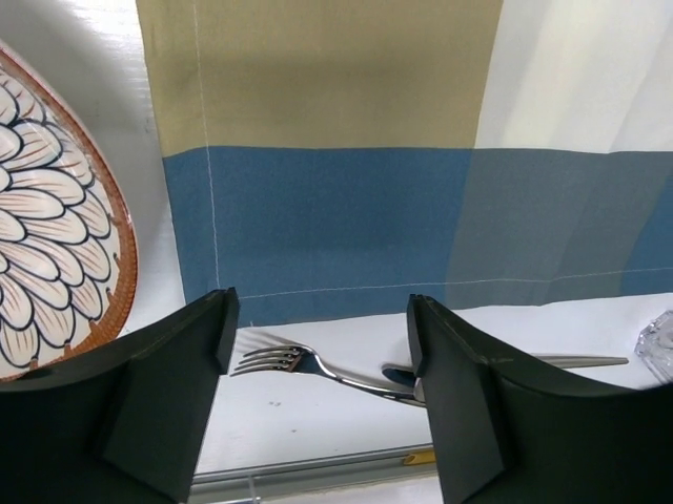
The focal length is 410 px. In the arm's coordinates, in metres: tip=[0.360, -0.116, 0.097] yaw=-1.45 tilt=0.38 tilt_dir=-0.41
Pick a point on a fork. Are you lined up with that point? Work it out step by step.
Fork: pixel (296, 357)
Where the gripper would land: (295, 206)
Offset right in the picture: about -0.006 m
Offset up in the picture: about -0.115 m
Picture right, in the arm's axes = (cos(yaw), sin(yaw)) = (cos(-1.45), sin(-1.45)) = (0.121, -0.993)
Picture up, in the arm's axes = (-sin(yaw), cos(yaw)) = (0.993, 0.121)
Move = offset right * picture right + offset up * picture up = -0.006 * (0.121, -0.993) + (-0.115) * (0.993, 0.121) = (-0.115, -0.008) m
New position = tip + move = (0.360, -0.116) + (-0.115, -0.008) = (0.245, -0.124) m
Distance to move = sqrt((-0.115)^2 + (-0.008)^2) = 0.115 m
Lined up (within 0.02 m)? 0.115 >= 0.02, so no
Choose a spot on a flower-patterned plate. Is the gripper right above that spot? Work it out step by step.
Flower-patterned plate: pixel (68, 256)
Where the gripper would land: (295, 206)
Offset right in the picture: about -0.112 m
Offset up in the picture: about -0.014 m
Picture right, in the arm's axes = (cos(yaw), sin(yaw)) = (cos(-1.45), sin(-1.45)) = (0.121, -0.993)
Picture up, in the arm's axes = (-sin(yaw), cos(yaw)) = (0.993, 0.121)
Move = offset right * picture right + offset up * picture up = -0.112 * (0.121, -0.993) + (-0.014) * (0.993, 0.121) = (-0.027, 0.110) m
New position = tip + move = (0.360, -0.116) + (-0.027, 0.110) = (0.333, -0.006) m
Distance to move = sqrt((-0.027)^2 + 0.110^2) = 0.113 m
Lined up (within 0.02 m)? 0.113 >= 0.02, so no
